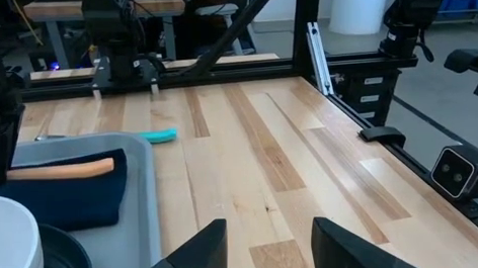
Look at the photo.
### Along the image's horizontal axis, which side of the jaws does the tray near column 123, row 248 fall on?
left

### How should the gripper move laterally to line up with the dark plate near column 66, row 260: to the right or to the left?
left

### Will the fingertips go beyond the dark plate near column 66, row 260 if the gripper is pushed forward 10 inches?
yes

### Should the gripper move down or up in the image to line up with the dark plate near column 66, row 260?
down

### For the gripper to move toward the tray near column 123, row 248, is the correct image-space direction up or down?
down

